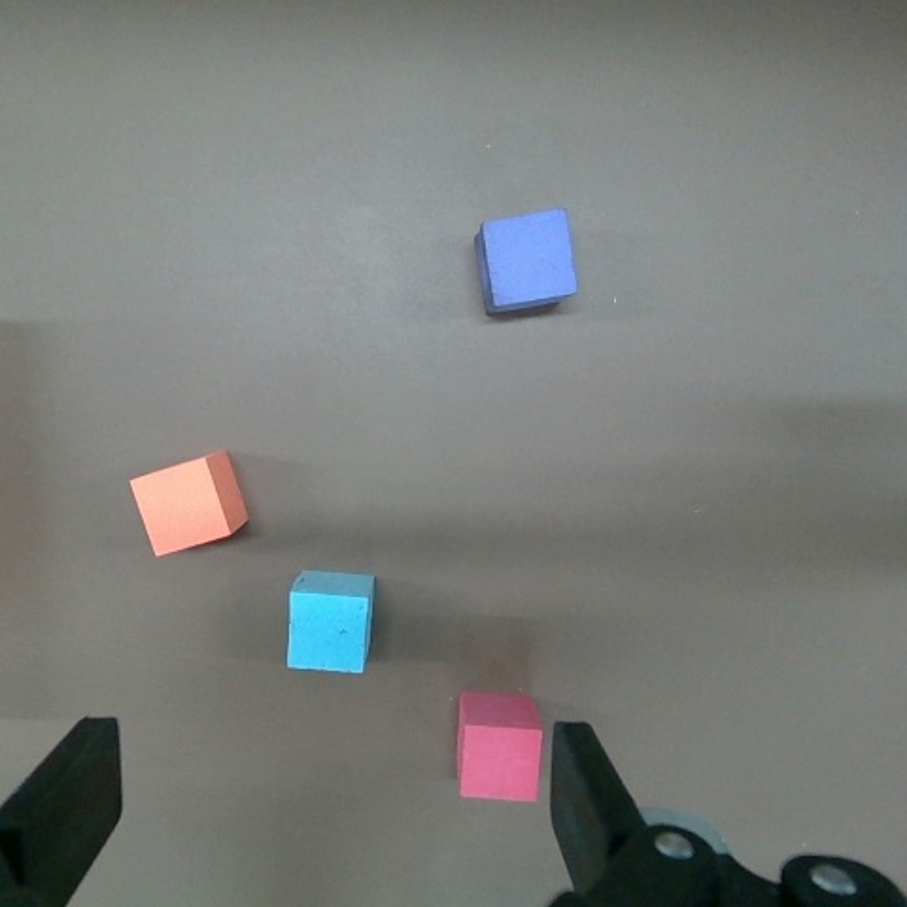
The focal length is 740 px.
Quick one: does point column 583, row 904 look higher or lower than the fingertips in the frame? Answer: In the frame, point column 583, row 904 appears lower than the fingertips.
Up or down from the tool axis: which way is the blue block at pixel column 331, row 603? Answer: To aim directly at the blue block at pixel column 331, row 603, the end effector must shift, in its own frame, down.
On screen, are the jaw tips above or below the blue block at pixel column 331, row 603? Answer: In the image, the jaw tips are below the blue block at pixel column 331, row 603.
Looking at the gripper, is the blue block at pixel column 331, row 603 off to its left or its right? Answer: Compared with the jaws, the blue block at pixel column 331, row 603 is off to the left.
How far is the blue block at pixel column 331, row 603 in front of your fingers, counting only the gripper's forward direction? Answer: Moving straight along its axis, the tool tip reaches the level of the blue block at pixel column 331, row 603 after 36.9 centimeters.
